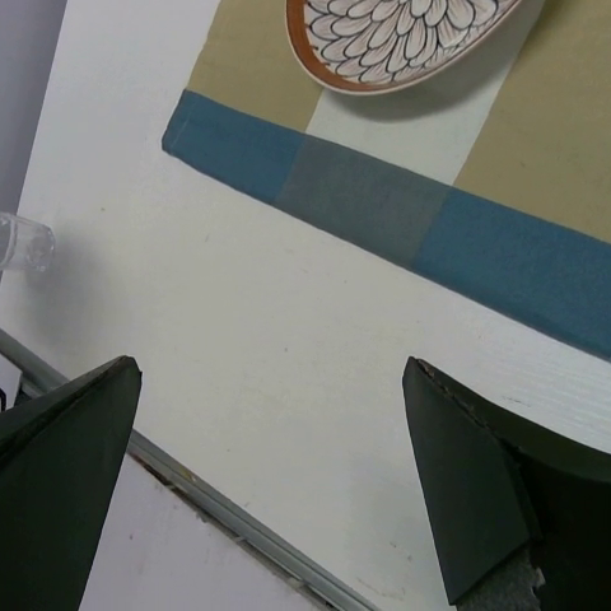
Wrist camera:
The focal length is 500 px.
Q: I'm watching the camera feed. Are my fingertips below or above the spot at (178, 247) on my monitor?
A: Below.
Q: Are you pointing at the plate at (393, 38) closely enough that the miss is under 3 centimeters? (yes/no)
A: No.
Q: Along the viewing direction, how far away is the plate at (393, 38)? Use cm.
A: ~35.4 centimeters.
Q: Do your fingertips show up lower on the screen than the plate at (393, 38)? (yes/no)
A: Yes.
